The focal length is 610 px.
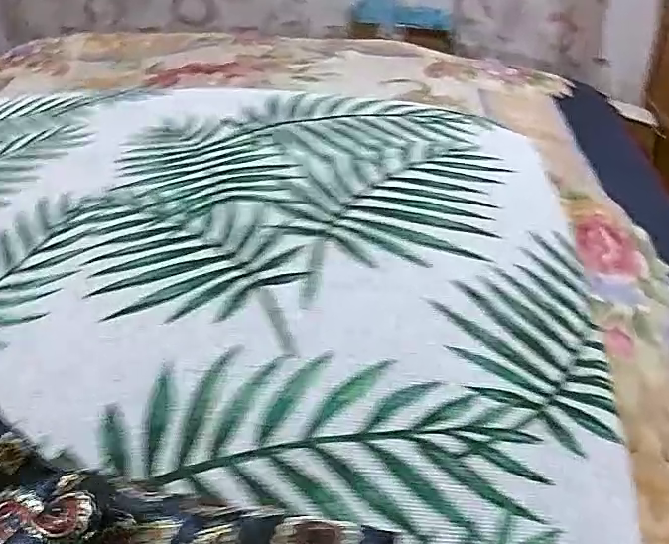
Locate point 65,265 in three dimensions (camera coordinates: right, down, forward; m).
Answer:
(-0.076, -0.004, 0.164)

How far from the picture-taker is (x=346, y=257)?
0.571 feet

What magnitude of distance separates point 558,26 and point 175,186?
6.636ft

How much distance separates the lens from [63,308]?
0.149m

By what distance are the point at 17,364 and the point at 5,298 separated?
2.9cm

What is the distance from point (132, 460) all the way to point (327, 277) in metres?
0.074

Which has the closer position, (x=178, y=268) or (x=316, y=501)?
(x=316, y=501)

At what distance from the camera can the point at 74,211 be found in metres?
0.189

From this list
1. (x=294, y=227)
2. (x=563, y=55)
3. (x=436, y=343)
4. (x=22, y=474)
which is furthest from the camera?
(x=563, y=55)

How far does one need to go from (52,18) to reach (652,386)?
88.27 inches

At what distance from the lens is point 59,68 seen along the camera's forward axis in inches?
48.48

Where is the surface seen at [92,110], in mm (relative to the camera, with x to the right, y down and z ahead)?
(-107, -80, 265)

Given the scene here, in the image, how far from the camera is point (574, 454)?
0.125 meters

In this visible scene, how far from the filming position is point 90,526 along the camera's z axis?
0.302 ft

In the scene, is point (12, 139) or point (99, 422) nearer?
point (99, 422)

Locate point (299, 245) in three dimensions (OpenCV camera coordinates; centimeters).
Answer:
(-1.0, -0.8, 17.6)

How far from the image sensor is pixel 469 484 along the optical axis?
116 millimetres

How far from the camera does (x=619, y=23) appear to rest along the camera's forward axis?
183.4cm

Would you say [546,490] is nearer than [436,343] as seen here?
Yes

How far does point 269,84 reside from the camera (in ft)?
3.721

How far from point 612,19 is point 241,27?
4.105ft

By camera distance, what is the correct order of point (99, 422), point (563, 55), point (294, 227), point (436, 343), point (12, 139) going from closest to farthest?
point (99, 422)
point (436, 343)
point (294, 227)
point (12, 139)
point (563, 55)

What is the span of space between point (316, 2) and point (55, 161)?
192.7cm
